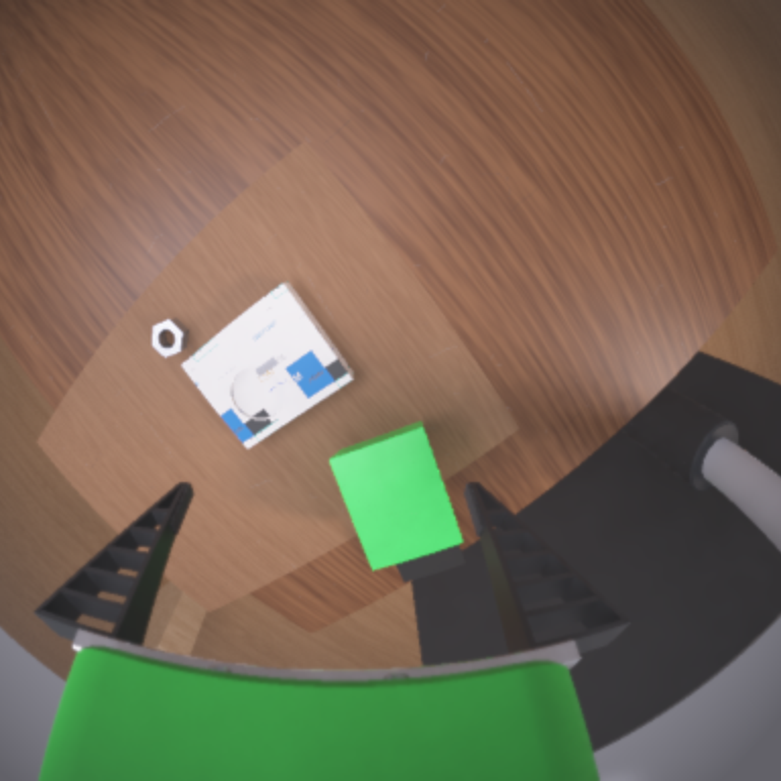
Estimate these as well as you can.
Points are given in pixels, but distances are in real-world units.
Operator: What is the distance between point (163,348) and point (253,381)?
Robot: 8 centimeters
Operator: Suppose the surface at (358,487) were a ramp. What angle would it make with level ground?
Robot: 20°
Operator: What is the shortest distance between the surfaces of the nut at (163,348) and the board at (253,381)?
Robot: 1 centimeter
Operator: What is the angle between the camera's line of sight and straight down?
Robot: 19°
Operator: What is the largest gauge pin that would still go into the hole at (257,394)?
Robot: 4 centimeters
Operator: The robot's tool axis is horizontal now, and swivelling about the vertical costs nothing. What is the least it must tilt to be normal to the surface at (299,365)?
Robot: 90°
